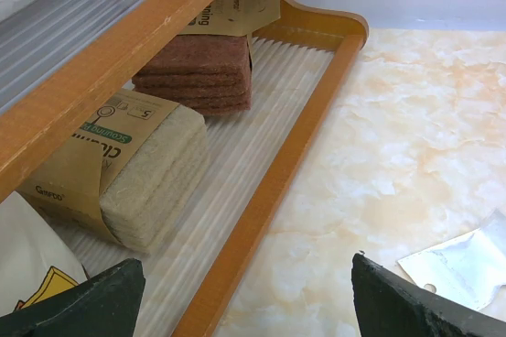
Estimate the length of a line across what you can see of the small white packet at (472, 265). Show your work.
Physical span ≈ 5.0 cm
Edge pixels: (457, 236), (490, 301)
Span in pixels = √((490 - 457)² + (301 - 236)²) = 73 px
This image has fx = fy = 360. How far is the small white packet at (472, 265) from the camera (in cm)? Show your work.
Distance = focal length × physical span / span in pixels = 360 × 5.0 / 73 = 24.7 cm
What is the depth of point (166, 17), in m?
0.152
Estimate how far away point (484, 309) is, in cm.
22.7
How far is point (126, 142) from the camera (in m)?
0.235
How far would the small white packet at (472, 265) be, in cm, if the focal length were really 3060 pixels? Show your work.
Distance = focal length × physical span / span in pixels = 3060 × 5.0 / 73 = 209.6 cm
